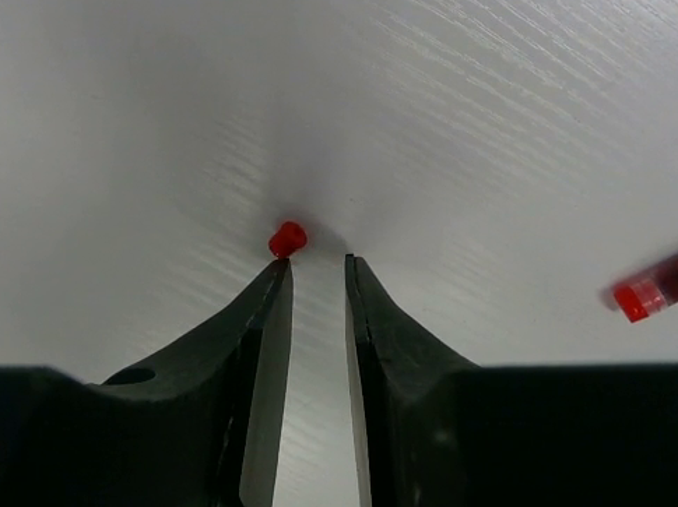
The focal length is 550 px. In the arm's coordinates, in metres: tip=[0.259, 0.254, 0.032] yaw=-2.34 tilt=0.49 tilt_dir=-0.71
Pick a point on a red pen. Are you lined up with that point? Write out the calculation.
Red pen: pixel (677, 278)
Going straight down, the gripper lands at: (319, 257)
Offset right in the picture ≈ 0.099 m
Offset up in the picture ≈ -0.004 m
Picture right, in the arm's axes = (cos(yaw), sin(yaw)) = (cos(-2.34), sin(-2.34)) = (-0.696, -0.718)
Picture up, in the arm's axes = (-sin(yaw), cos(yaw)) = (0.718, -0.696)
Move = offset right × picture right + offset up × picture up = 0.099 × (-0.696, -0.718) + (-0.004) × (0.718, -0.696) = (-0.072, -0.068) m
Goal = tip + move = (0.259, 0.254) + (-0.072, -0.068) = (0.187, 0.186) m
Distance to move = √((-0.072)² + (-0.068)²) = 0.099 m
Lined up (within 0.02 m)? 0.099 ≥ 0.02, so no
